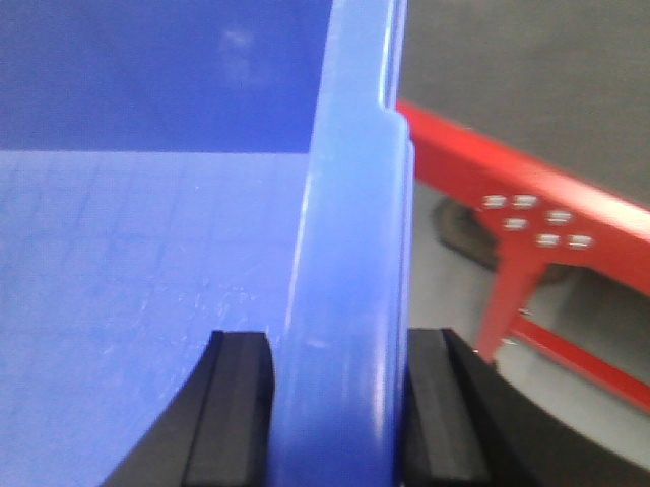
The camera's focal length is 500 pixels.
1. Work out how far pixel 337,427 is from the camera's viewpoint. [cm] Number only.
8.4
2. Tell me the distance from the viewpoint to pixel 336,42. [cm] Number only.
11.4
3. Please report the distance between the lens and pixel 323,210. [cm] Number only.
10.6
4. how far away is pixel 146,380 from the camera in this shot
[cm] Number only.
26.6
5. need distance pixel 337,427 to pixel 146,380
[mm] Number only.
211
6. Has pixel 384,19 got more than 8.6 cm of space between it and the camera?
yes
